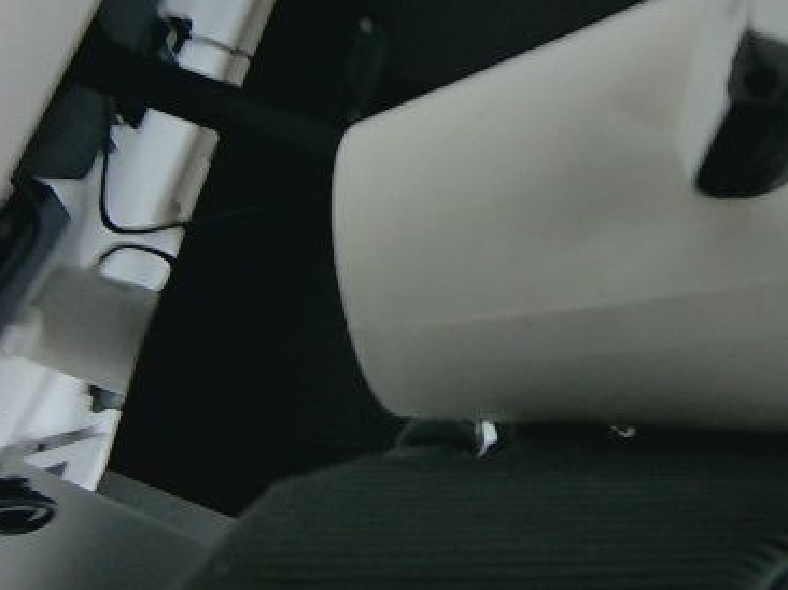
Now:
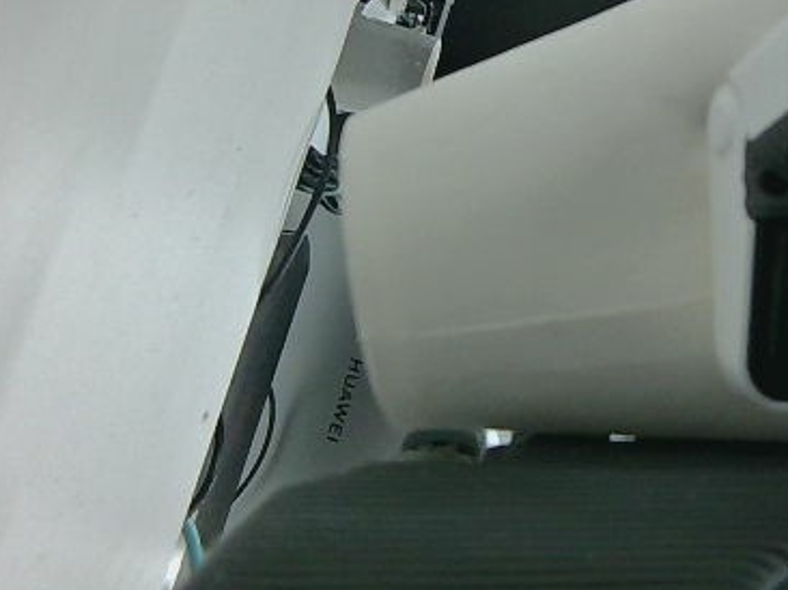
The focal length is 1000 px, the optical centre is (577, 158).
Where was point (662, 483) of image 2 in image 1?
on the gripper
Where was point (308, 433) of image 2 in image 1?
out of view
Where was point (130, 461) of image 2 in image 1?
out of view
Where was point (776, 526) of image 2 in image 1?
on the gripper
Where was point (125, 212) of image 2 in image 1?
out of view
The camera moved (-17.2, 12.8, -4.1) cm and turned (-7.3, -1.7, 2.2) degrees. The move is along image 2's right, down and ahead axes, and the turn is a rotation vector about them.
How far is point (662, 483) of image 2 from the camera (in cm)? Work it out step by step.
Same point in image 1: it moves with the camera, so can't triangulate
Depth by eye: about 11.2 cm
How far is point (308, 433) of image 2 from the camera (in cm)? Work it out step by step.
Same point in image 1: out of view, so can't triangulate
Depth by eye: about 85.0 cm
